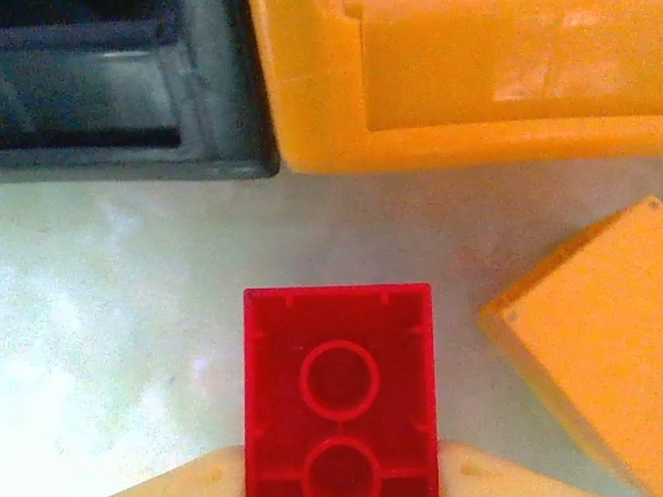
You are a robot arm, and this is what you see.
Prompt: what's the real distance the loose yellow-orange lego at pixel (628,348) to the black bin at pixel (75,92)
Report lengths in inches. Format: JSON
Response: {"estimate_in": 3.9}

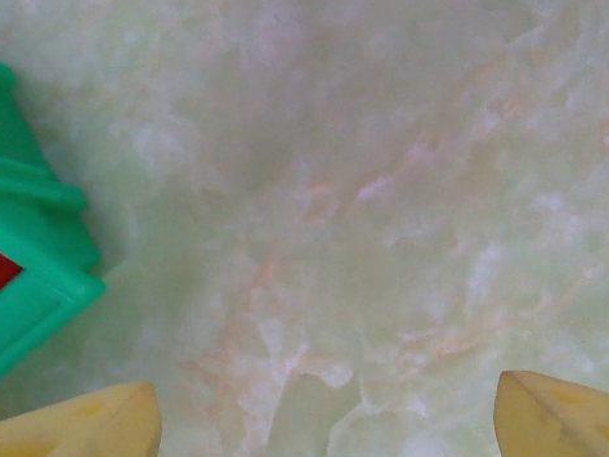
Prompt: what's the real distance pixel (468,290) to the green bin at pixel (23,282)
Report lengths in inches. Format: JSON
Response: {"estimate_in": 7.0}

